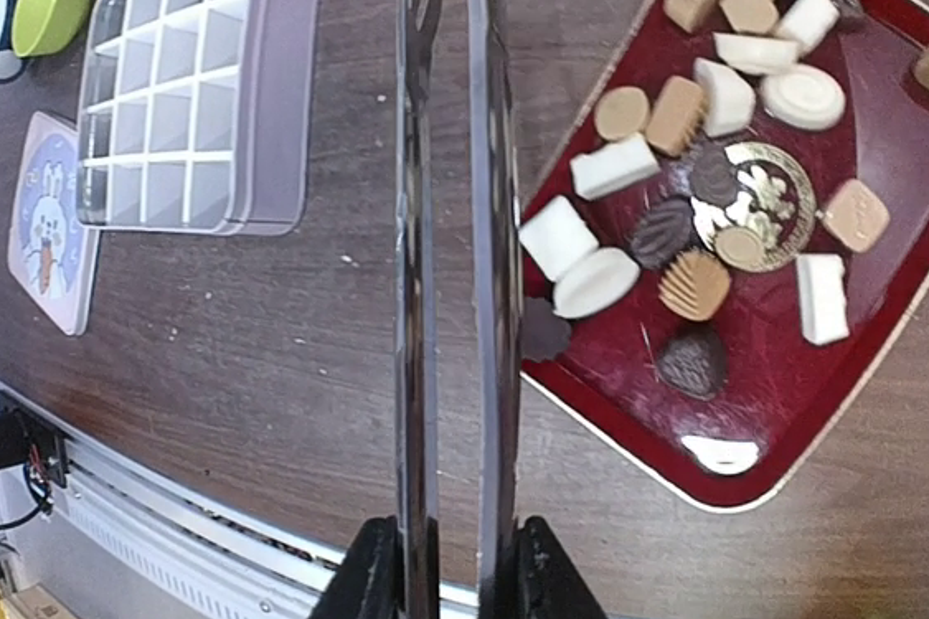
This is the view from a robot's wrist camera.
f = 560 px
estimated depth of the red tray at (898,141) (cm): 19
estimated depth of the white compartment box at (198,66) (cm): 29
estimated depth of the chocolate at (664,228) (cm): 22
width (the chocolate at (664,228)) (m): 0.02
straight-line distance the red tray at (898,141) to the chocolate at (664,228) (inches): 5
